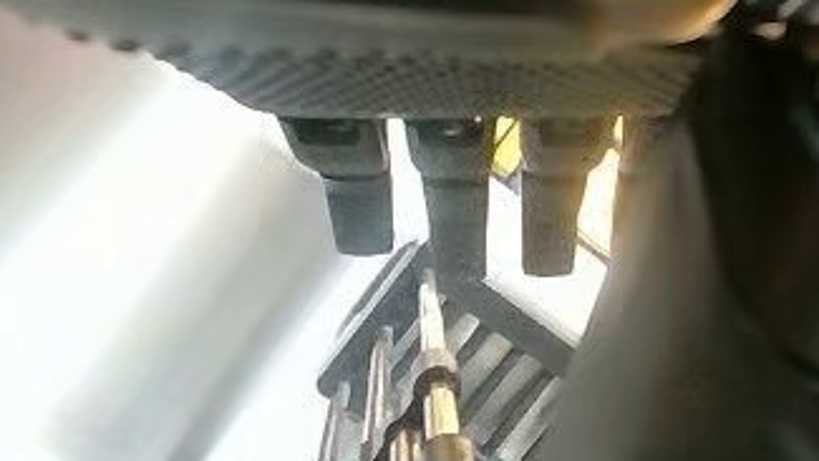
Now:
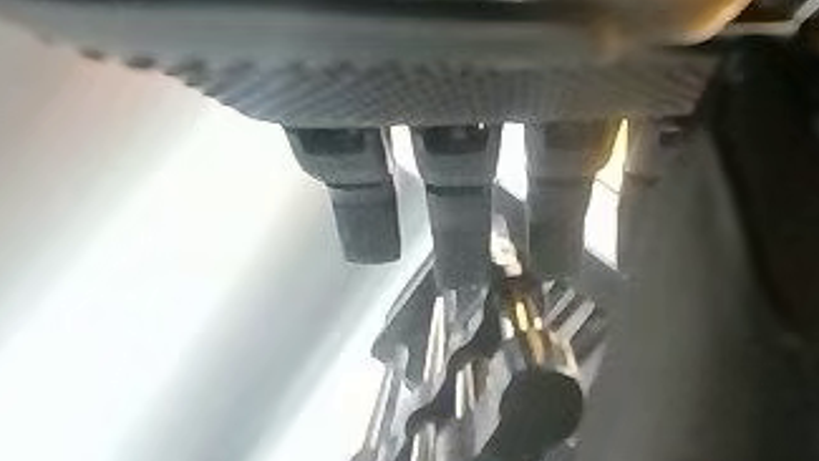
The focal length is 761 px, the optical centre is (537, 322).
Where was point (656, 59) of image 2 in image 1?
on the gripper
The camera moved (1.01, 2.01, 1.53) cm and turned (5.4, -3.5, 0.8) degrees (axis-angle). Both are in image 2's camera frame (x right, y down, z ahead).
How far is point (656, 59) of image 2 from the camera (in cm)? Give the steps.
In image 1: it moves with the camera, so can't triangulate
Depth ≈ 6.2 cm
